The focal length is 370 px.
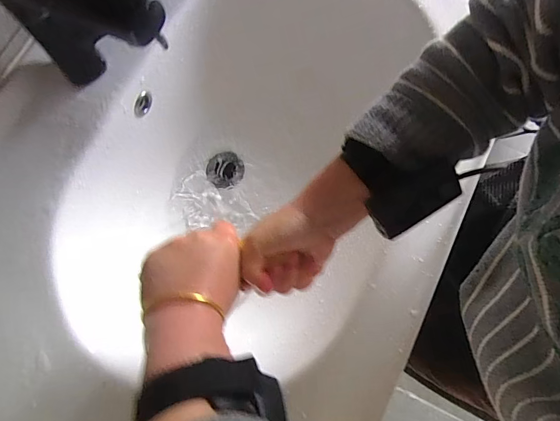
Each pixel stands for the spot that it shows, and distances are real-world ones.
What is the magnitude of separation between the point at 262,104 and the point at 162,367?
0.435 m

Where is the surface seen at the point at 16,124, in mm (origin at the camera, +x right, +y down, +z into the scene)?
(-289, -94, 401)

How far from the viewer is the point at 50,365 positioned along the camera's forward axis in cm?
36.3

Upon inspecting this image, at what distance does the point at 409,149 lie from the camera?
273 millimetres

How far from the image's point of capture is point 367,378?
35.8cm

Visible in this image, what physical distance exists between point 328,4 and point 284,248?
36.3 cm

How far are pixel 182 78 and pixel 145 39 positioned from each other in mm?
253

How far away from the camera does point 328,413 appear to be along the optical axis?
0.351 metres

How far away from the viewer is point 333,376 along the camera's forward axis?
0.359m

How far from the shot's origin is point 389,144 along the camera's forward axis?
274 mm

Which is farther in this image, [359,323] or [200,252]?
[359,323]

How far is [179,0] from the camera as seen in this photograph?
0.455 m

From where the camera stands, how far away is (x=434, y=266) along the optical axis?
0.380 meters

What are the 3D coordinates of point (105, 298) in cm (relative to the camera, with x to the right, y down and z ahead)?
(-19.7, 9.9, 41.3)

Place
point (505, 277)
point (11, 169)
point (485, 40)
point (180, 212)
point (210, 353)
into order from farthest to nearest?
point (180, 212), point (11, 169), point (505, 277), point (485, 40), point (210, 353)

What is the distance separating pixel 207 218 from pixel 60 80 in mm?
251

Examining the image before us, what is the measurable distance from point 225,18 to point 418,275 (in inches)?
15.64

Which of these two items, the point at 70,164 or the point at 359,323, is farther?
the point at 70,164

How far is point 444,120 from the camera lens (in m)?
0.271

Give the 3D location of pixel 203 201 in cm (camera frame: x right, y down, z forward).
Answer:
(-11.7, -1.3, 55.4)

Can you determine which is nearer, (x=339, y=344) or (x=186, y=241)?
(x=186, y=241)

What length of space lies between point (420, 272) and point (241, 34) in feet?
1.249

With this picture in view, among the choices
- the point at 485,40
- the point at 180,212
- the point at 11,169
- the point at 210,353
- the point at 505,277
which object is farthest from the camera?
the point at 180,212
